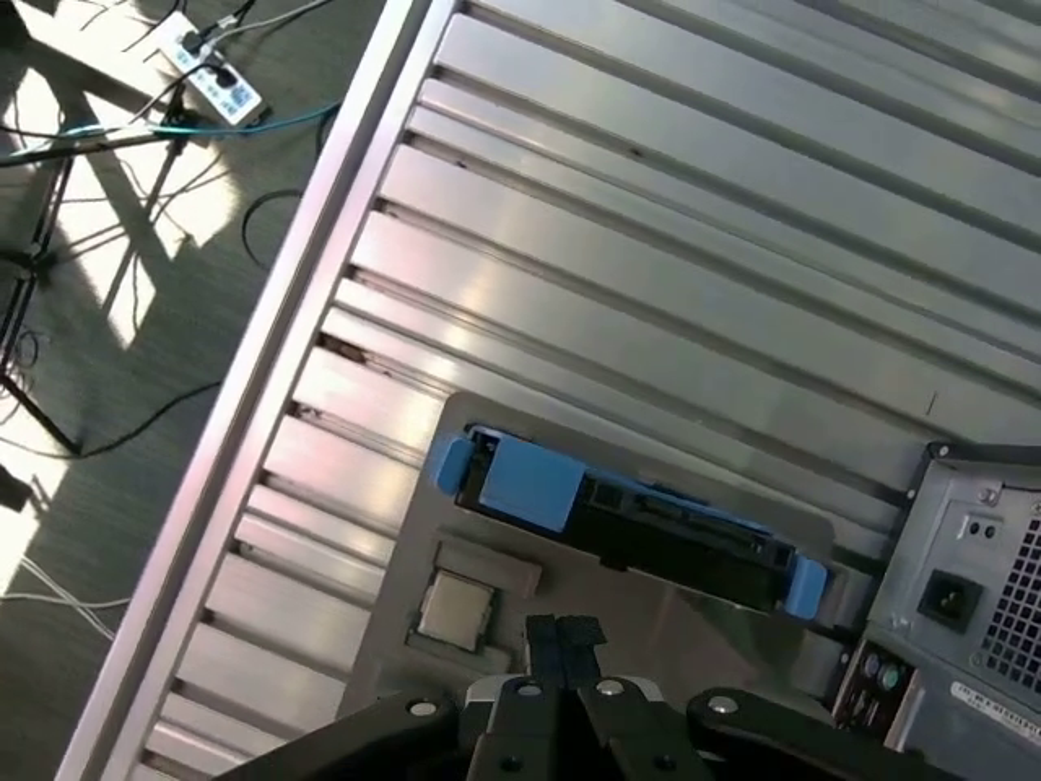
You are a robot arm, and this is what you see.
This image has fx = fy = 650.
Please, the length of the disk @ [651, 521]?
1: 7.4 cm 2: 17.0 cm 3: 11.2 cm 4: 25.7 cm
3
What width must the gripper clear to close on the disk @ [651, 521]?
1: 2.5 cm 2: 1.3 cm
1
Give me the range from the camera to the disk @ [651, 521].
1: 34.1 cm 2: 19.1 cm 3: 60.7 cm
2
